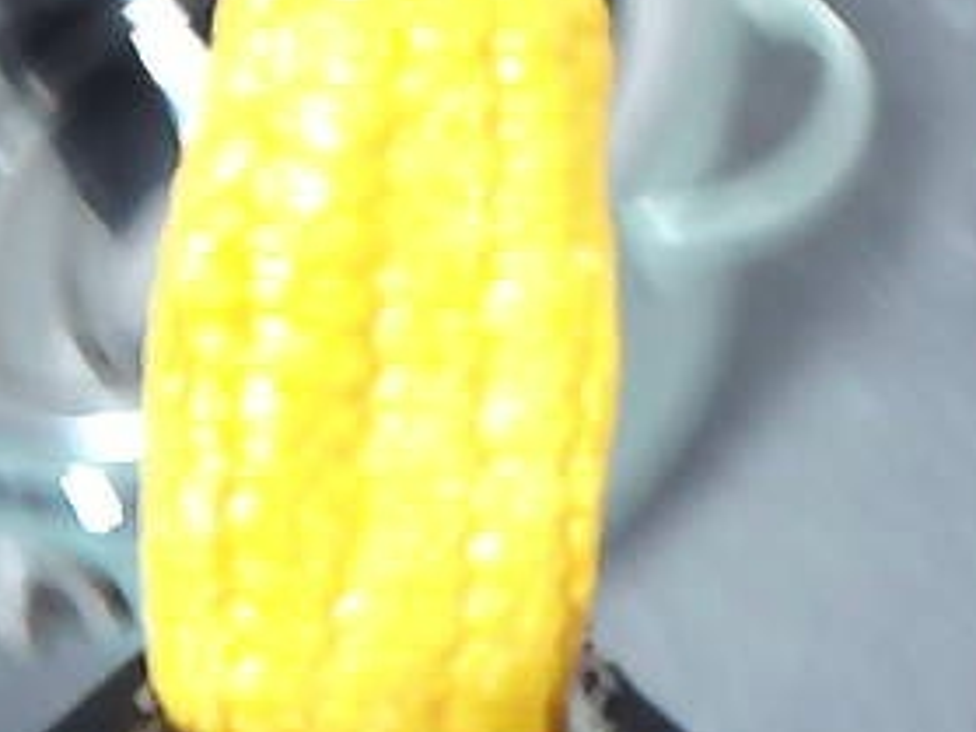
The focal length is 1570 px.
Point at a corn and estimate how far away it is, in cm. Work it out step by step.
Location: (383, 288)
Edges: (145, 504), (596, 524)
Size in the image = √((596 − 145)² + (524 − 504)²) = 451 px
Actual size ≈ 3.2 cm
Depth = focal length × actual size ÷ size in the image = 1570 × 3.2 ÷ 451 = 11.1 cm
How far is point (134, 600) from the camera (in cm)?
35.0
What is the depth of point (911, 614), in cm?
39.7
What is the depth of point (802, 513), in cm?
41.7
